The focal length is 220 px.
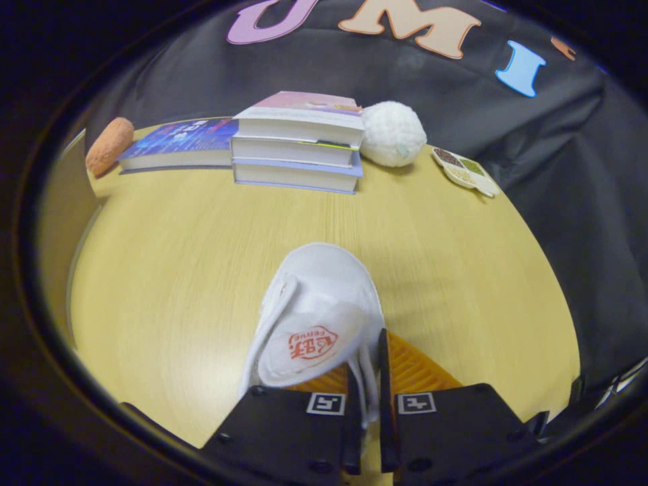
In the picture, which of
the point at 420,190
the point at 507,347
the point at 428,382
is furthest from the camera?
the point at 420,190

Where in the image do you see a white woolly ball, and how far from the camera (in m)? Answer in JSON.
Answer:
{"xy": [393, 133], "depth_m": 0.286}

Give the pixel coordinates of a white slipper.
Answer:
[316,317]

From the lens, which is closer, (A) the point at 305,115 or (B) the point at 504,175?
(A) the point at 305,115

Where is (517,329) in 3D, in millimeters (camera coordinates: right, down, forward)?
(222, 119, 167)

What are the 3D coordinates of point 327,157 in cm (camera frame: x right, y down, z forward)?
(-0.1, -12.3, 26.2)

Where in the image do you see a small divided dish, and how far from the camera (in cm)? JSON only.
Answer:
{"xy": [466, 171], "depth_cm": 40.4}

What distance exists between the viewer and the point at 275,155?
0.835 ft

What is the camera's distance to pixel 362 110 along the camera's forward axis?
300mm

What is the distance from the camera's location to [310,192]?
0.944 ft

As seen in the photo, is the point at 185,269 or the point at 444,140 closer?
the point at 185,269

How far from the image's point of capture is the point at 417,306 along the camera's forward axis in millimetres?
186

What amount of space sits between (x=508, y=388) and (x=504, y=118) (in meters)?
0.797

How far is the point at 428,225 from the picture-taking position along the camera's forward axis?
0.915 feet

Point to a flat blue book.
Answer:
(177,143)

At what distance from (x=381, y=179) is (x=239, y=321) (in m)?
0.305

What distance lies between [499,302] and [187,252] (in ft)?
1.171

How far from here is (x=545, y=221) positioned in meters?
0.530

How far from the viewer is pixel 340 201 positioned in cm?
28.4

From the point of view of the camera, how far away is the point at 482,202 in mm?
366

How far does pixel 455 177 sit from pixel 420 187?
0.111 metres
